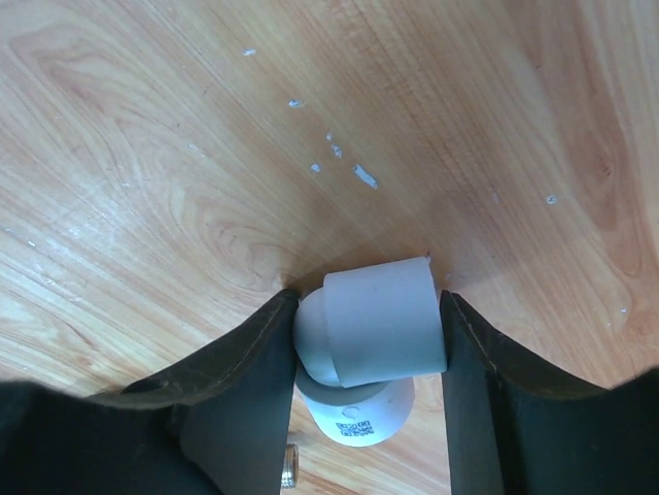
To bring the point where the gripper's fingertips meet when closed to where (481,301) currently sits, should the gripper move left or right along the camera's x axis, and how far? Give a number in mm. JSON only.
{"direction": "right", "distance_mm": 47}

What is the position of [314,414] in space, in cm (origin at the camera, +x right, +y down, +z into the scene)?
(-0.4, 5.2, 13.9)

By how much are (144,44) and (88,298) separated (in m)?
0.09

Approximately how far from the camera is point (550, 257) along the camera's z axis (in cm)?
13.8

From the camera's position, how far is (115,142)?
4.39 inches

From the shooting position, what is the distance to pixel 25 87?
10.2 centimetres

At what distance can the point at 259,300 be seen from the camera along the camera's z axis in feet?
0.50

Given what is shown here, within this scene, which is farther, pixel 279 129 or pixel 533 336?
pixel 533 336

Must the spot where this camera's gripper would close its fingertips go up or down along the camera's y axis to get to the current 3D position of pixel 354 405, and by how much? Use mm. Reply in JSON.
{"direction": "down", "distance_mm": 29}

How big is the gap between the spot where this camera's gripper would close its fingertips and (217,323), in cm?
4.9

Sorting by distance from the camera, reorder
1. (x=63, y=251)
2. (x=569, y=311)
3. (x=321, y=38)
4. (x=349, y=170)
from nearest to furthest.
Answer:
(x=321, y=38) < (x=349, y=170) < (x=63, y=251) < (x=569, y=311)

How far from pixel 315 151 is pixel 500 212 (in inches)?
2.23

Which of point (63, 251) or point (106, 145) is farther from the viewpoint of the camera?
point (63, 251)

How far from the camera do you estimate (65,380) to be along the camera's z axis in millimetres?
189

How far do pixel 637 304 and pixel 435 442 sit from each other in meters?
0.13

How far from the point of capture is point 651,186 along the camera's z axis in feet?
0.38

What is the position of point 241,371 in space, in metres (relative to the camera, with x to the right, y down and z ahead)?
(-0.016, 0.023, 0.084)

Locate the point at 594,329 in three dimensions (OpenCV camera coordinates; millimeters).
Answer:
(105, 32, 166)

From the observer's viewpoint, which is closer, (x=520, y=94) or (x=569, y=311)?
(x=520, y=94)

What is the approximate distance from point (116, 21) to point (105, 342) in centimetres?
12.1

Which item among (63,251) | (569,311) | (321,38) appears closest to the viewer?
(321,38)

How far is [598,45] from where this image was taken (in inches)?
3.60

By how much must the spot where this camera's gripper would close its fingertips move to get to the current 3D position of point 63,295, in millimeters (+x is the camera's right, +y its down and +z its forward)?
(-94, -1, 3)

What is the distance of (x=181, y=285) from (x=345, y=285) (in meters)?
0.06

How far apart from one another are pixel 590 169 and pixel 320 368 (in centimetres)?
9.3

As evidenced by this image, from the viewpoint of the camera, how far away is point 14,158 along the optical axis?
115mm

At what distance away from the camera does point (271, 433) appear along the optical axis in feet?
0.35
